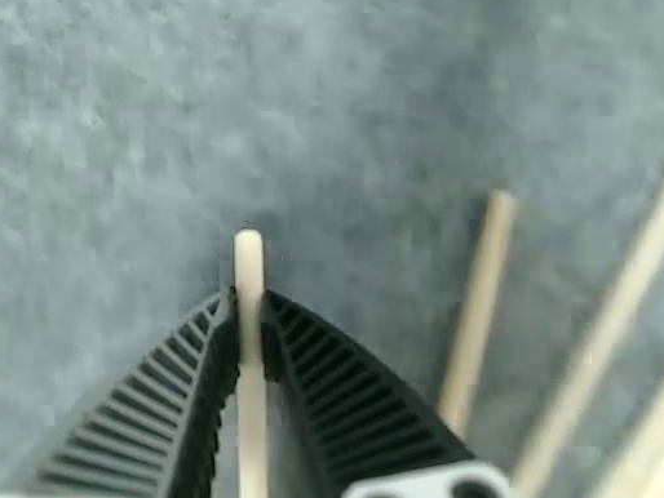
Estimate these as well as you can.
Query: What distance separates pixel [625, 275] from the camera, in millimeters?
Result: 152
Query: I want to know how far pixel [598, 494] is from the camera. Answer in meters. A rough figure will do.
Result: 0.16
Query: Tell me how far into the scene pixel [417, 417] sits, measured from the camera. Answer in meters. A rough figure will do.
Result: 0.09
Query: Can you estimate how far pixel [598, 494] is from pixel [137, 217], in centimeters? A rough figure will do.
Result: 13
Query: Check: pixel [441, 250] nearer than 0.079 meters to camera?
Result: No.
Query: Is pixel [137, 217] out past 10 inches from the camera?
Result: No.
